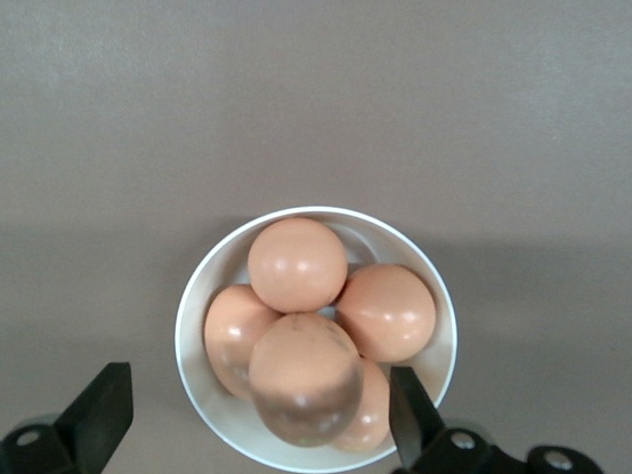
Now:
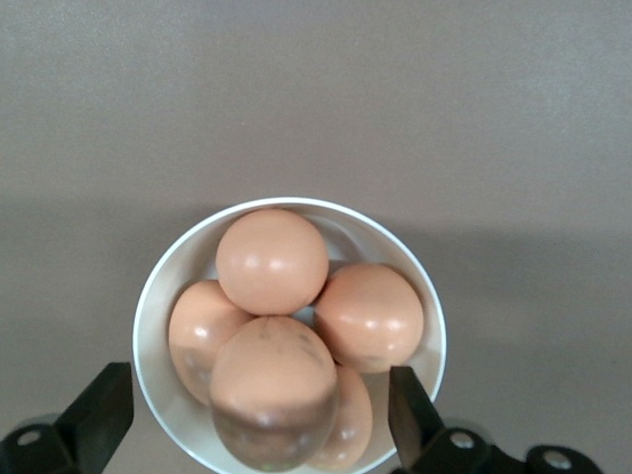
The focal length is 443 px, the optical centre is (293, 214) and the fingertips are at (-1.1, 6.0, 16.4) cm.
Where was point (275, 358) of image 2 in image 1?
[308, 346]
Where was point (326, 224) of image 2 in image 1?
[344, 231]
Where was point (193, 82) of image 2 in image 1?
[217, 105]
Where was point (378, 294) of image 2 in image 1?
[394, 290]
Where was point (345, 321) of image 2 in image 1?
[365, 315]
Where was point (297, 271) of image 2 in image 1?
[321, 272]
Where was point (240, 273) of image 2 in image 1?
[271, 275]
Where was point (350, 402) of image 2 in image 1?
[371, 389]
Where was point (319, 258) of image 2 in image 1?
[340, 261]
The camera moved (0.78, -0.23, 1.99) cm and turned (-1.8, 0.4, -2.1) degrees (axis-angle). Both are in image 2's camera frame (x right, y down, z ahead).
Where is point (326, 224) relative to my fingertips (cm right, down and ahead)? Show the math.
Same point in image 1: (344, 231)
Lens distortion: small
Without the rotation = (344, 231) rotated by (1.8, -0.4, 2.1) degrees = (340, 219)
Parallax in x = 340 - 326 = 14 px
Pixels from centre = 340 - 293 = 47 px
Depth = (focal length * move right - pixels from centre * move ahead) / parallax = (443 * 0.78 - 47 * 1.99) / 14 = (345.54 - 93.53) / 14 = 252.01 / 14 = 18.0 cm
Right of the camera = (x - centre x) * depth / focal length = (326 - 293) * 18.0 / 443 = 1.3 cm
Down from the camera = (y - centre y) * depth / focal length = (224 - 214) * 18.0 / 443 = 0.4 cm
Offset = (right, down, depth) - fingertips = (1.3, 0.4, 18.0) - (-1.1, 6.0, 16.4) = (2.4, -5.6, 1.6) cm
Would the fingertips close on that exact spot? no
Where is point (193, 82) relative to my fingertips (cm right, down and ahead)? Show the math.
Same point in image 1: (217, 105)
Lens distortion: small
Without the rotation = (217, 105) rotated by (1.8, -0.4, 2.1) degrees = (218, 87)
Parallax in x = 218 - 193 = 25 px
Pixels from centre = 218 - 293 = -75 px
Depth = (focal length * move right - pixels from centre * move ahead) / parallax = (443 * 0.78 - (-75) * 1.99) / 25 = (345.54 - (-149.25)) / 25 = 494.79 / 25 = 19.8 cm
Right of the camera = (x - centre x) * depth / focal length = (193 - 293) * 19.8 / 443 = -4.5 cm
Down from the camera = (y - centre y) * depth / focal length = (82 - 214) * 19.8 / 443 = -5.9 cm
Offset = (right, down, depth) - fingertips = (-4.5, -5.9, 19.8) - (-1.1, 6.0, 16.4) = (-3.4, -11.9, 3.4) cm
Would the fingertips close on that exact spot? no
